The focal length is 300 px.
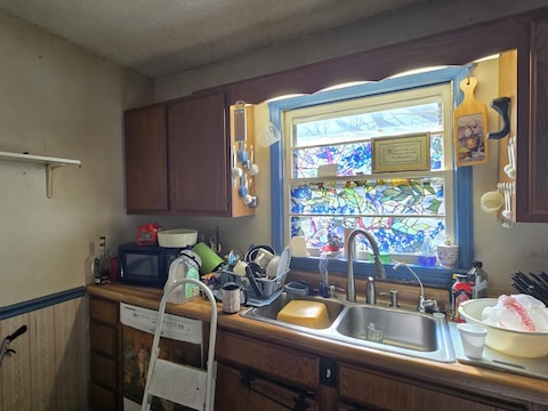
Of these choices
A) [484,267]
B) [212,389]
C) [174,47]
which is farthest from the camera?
[174,47]

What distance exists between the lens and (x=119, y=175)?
219 centimetres

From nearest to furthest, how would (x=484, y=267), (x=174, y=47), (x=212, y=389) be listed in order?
(x=212, y=389) → (x=484, y=267) → (x=174, y=47)

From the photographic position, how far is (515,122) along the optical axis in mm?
1297

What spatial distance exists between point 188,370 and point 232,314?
33 cm

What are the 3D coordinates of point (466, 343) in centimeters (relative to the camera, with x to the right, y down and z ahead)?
(68, 49, 115)

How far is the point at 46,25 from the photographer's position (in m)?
1.68

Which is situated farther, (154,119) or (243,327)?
(154,119)

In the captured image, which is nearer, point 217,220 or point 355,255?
point 355,255

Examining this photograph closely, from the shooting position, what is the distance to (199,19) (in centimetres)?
173

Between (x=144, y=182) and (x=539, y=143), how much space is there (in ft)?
7.10

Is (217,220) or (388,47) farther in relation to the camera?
(217,220)

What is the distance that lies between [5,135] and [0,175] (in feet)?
0.74

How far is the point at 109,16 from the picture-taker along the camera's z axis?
1624 millimetres

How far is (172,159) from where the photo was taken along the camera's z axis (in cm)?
203

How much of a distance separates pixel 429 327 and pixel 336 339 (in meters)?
0.54

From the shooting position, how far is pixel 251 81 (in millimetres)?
1763

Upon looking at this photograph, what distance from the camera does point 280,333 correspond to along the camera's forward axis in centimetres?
133

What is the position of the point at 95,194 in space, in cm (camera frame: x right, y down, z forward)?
(-126, -8, 200)

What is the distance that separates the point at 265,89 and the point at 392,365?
1.47 meters

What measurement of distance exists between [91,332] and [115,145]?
1337 millimetres

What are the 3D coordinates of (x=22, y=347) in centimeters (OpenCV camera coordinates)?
(-145, 82, 160)

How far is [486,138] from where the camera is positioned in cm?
152
